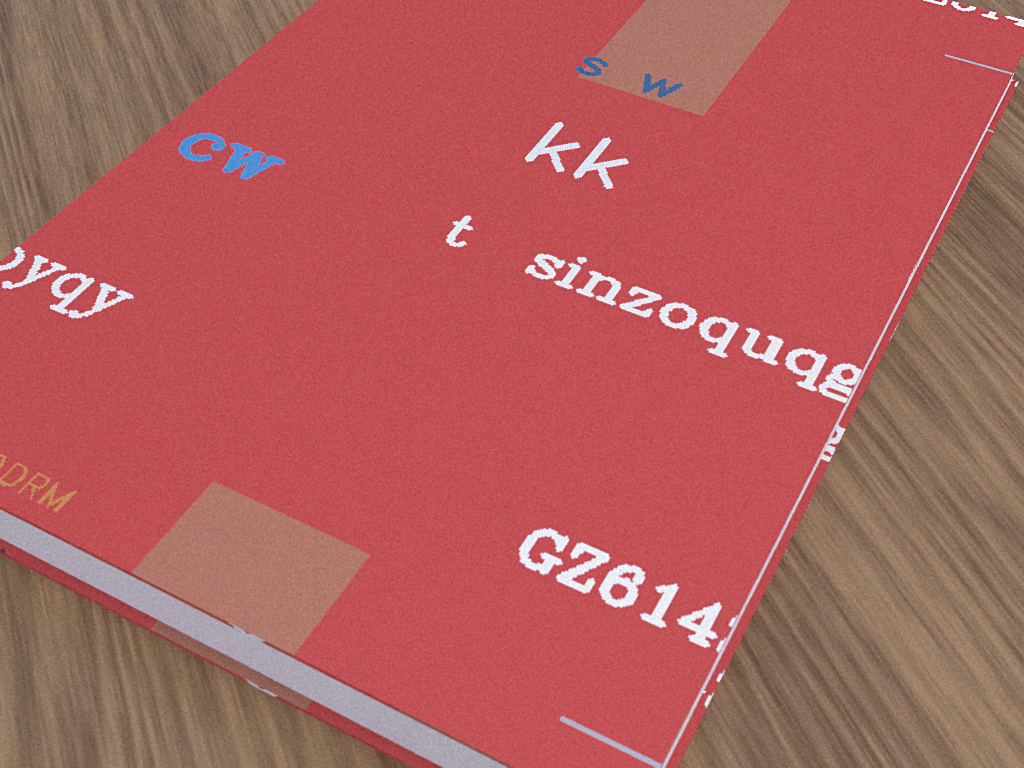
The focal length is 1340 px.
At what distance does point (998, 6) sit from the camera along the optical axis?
1.134 feet

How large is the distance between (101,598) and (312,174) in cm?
9.6

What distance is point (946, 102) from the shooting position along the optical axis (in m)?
0.288

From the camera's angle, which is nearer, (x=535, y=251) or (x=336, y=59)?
(x=535, y=251)

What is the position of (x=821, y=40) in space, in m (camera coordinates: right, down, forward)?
(0.070, -0.078, 0.304)

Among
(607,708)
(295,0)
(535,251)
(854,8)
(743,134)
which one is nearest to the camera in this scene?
(607,708)

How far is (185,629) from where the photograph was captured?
212 mm

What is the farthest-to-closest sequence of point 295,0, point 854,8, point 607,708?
point 295,0
point 854,8
point 607,708

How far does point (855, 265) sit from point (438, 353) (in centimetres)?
8.1

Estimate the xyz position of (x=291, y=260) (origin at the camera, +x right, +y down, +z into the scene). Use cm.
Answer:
(-4.1, -2.3, 25.1)

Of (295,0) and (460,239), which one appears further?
(295,0)

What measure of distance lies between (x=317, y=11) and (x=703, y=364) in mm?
138

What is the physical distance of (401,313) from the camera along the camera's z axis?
0.242 meters

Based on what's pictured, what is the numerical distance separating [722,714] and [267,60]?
176 mm

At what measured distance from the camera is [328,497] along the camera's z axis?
0.698ft

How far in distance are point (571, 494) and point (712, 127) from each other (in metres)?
0.104

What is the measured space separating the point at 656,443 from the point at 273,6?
183mm

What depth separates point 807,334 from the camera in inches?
9.41

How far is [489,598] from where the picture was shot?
20.0cm

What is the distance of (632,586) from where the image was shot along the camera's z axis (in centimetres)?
20.2

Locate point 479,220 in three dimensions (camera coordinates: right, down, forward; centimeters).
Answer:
(-0.6, -3.2, 26.0)

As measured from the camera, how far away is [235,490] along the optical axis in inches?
8.41
